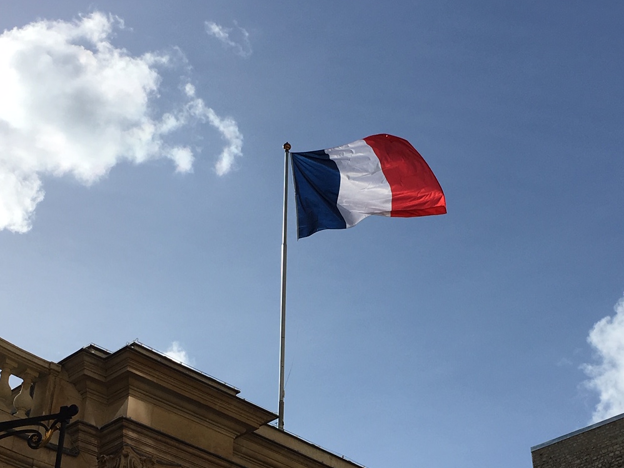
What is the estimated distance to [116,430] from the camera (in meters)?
9.46

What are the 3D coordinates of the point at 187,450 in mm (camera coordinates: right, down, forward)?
(-1228, 2151, 9814)

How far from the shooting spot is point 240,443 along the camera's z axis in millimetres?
10813

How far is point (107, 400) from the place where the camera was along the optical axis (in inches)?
387

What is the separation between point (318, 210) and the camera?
1464 centimetres

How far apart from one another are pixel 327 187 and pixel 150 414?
230 inches

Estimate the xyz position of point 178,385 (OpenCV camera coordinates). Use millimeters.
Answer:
(-1330, 1519, 9934)

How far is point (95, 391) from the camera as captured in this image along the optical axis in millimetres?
9766

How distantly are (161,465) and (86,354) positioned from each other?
1293 mm

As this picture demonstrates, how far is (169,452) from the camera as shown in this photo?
31.8 ft

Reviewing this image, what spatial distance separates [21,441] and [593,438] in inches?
877

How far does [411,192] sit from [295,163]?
178cm

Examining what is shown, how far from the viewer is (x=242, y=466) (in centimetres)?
1036

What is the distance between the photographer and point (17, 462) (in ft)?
29.6

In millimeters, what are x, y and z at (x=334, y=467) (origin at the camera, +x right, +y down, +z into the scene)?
(264, 2775, 11711)

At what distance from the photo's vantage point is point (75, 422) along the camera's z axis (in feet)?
31.0
